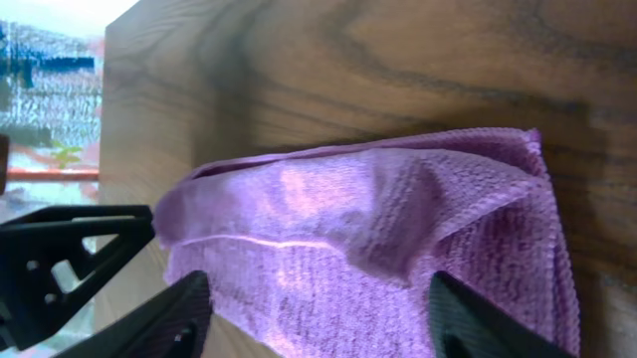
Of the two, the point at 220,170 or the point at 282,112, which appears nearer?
the point at 282,112

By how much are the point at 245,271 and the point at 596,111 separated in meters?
0.21

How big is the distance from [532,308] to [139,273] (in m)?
0.49

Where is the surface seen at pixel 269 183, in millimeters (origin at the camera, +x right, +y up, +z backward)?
(-28, -4, -195)

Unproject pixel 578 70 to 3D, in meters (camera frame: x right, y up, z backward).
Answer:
(0.081, 0.033, -0.099)

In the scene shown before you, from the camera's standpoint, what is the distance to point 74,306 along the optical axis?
0.19 m

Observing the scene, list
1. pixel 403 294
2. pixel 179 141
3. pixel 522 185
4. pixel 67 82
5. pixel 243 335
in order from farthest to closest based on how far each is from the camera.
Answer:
pixel 67 82
pixel 179 141
pixel 243 335
pixel 403 294
pixel 522 185

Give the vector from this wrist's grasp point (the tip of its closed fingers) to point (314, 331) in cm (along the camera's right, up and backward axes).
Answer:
(-0.1, -4.8, -7.7)

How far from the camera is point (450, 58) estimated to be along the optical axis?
129 mm

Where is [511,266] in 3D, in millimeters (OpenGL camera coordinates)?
(64, -29, -104)

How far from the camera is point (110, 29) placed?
0.64 m

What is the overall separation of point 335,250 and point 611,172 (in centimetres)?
11.0

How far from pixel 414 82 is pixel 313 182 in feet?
0.22

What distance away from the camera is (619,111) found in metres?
0.09

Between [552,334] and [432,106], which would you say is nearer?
[552,334]

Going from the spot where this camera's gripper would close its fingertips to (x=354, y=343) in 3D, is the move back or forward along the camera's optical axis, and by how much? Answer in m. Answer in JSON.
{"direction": "forward", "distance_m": 0.058}

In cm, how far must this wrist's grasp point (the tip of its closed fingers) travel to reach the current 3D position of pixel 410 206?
4.3

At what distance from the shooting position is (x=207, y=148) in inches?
11.65

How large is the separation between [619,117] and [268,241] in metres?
0.17

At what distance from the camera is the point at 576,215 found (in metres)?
0.10

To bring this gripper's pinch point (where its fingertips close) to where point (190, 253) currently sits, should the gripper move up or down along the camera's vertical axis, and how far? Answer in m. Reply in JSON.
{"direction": "down", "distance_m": 0.031}

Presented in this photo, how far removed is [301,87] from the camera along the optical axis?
0.649ft

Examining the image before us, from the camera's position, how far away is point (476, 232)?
11.1 centimetres

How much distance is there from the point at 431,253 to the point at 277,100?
0.468 ft

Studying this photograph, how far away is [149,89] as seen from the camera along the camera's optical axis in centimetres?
43.4

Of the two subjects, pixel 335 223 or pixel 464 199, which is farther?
pixel 335 223

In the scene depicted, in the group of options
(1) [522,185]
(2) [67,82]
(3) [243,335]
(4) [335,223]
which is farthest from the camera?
(2) [67,82]
